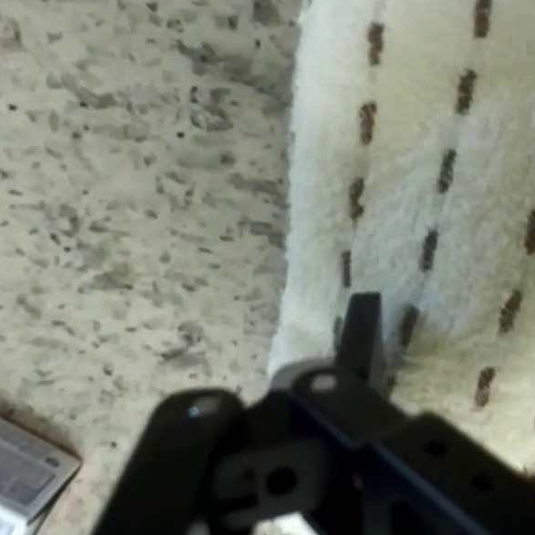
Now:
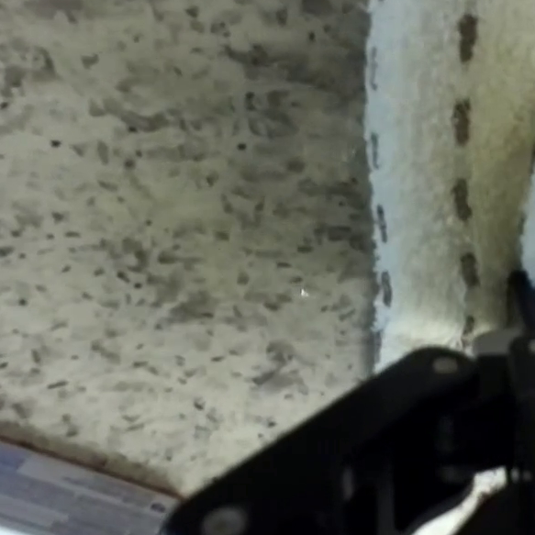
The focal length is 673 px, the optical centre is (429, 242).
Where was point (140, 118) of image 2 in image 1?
[92, 95]
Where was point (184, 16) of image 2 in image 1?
[145, 9]
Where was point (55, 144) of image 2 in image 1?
[12, 108]
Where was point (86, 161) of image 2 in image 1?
[37, 128]
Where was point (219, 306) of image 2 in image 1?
[140, 279]
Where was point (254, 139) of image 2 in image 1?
[193, 129]
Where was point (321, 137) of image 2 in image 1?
[255, 136]
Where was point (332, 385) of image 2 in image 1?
[236, 372]
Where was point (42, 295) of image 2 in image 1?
out of view
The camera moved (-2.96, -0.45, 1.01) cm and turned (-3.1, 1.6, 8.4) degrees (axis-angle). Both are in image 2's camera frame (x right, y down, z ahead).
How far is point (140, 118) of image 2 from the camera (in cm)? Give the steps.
Same point in image 1: (92, 95)
Lens distortion: small
With the camera's turn undone = (92, 95) rotated by (3.1, -1.6, -8.4) degrees = (43, 108)
Disparity in x = 43 - 140 = -97 px
Pixels from centre = 43 - 429 = -386 px
Depth = (focal length * move right - pixels from centre * move ahead) / disparity = (673 * (-2.96) - (-386) * 1.01) / (-97) = (-1992.08 - (-389.86)) / (-97) = -1602.22 / (-97) = 16.5 cm
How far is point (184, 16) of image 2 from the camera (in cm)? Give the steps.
Same point in image 1: (145, 9)
Lens distortion: small
With the camera's turn undone = (145, 9) rotated by (3.1, -1.6, -8.4) degrees = (82, 11)
Disparity in x = 82 - 184 = -102 px
Pixels from centre = 82 - 429 = -347 px
Depth = (focal length * move right - pixels from centre * move ahead) / disparity = (673 * (-2.96) - (-347) * 1.01) / (-102) = (-1992.08 - (-350.47)) / (-102) = -1641.61 / (-102) = 16.1 cm
